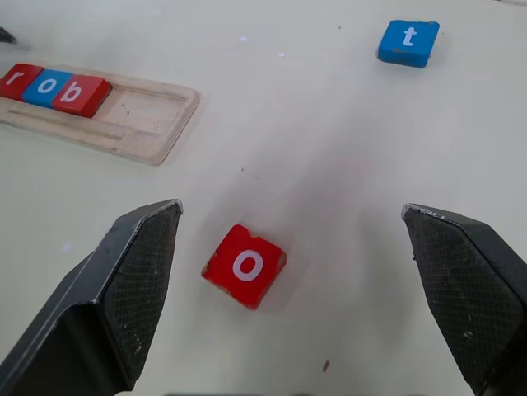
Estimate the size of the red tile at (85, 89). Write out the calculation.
Physical size ≈ 3.2 cm
Edge pixels: (70, 112), (95, 76)
Size in pixels = √((95 - 70)² + (112 - 76)²) = 44 px
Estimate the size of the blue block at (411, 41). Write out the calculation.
Physical size ≈ 2.9 cm
Edge pixels: (383, 37), (432, 45)
Size in pixels = √((432 - 383)² + (45 - 37)²) = 50 px
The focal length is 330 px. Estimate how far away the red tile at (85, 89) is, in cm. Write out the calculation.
Depth = focal length × physical size / size in pixels = 330 × 3.2 / 44 = 24.0 cm
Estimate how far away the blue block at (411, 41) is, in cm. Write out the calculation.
Depth = focal length × physical size / size in pixels = 330 × 2.9 / 50 = 19.1 cm
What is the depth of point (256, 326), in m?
0.14
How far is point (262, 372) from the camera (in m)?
0.14
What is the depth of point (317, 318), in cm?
14.0
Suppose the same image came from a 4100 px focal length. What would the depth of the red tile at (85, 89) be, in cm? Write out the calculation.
Depth = focal length × physical size / size in pixels = 4100 × 3.2 / 44 = 298.2 cm
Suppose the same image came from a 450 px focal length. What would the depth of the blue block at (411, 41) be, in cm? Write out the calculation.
Depth = focal length × physical size / size in pixels = 450 × 2.9 / 50 = 26.1 cm
